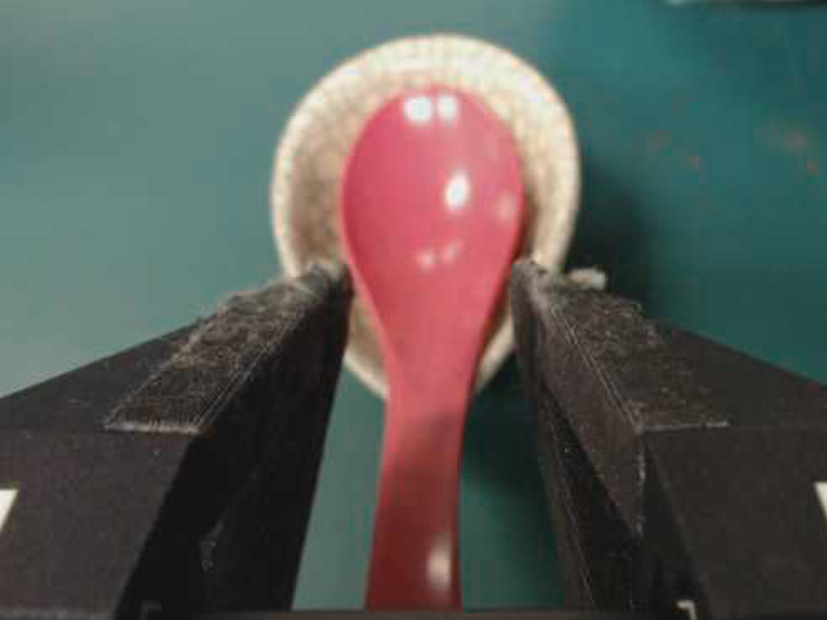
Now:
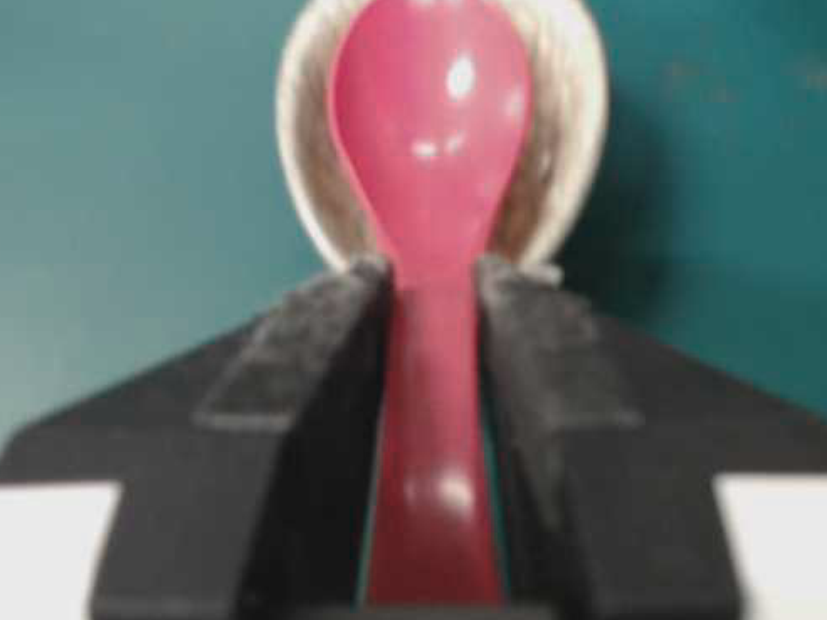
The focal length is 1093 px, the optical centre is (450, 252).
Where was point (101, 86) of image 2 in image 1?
[117, 187]
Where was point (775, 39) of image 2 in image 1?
[743, 107]
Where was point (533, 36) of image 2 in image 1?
[509, 122]
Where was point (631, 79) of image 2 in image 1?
[608, 153]
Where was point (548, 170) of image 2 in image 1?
[529, 244]
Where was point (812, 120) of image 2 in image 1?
[781, 181]
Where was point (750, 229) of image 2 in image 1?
[725, 288]
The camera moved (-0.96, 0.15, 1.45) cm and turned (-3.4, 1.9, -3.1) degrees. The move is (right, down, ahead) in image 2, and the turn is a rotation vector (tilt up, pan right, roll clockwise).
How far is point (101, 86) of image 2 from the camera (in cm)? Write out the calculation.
In image 1: (117, 187)
Lens distortion: small
With the camera's turn undone = (117, 187) rotated by (3.4, -1.9, 3.1) degrees = (81, 101)
Shift in x = 81 - 101 = -20 px
Pixels from centre = 81 - 450 = -369 px
Depth = (focal length * move right - pixels from centre * move ahead) / shift = (1093 * (-0.96) - (-369) * 1.45) / (-20) = (-1049.28 - (-535.05)) / (-20) = -514.23 / (-20) = 25.7 cm
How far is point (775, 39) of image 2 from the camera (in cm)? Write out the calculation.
In image 1: (743, 107)
Lens distortion: small
With the camera's turn undone = (743, 107) rotated by (3.4, -1.9, 3.1) degrees = (716, 57)
Shift in x = 716 - 775 = -59 px
Pixels from centre = 716 - 450 = 266 px
Depth = (focal length * move right - pixels from centre * move ahead) / shift = (1093 * (-0.96) - 266 * 1.45) / (-59) = (-1049.28 - 385.7) / (-59) = -1434.98 / (-59) = 24.3 cm
